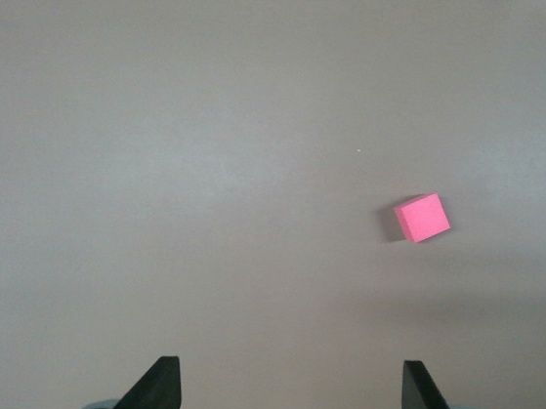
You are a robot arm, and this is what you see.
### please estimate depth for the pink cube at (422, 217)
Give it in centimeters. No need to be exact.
I'd estimate 59 cm.

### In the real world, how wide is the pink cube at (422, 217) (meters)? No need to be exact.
0.07 m, roughly.

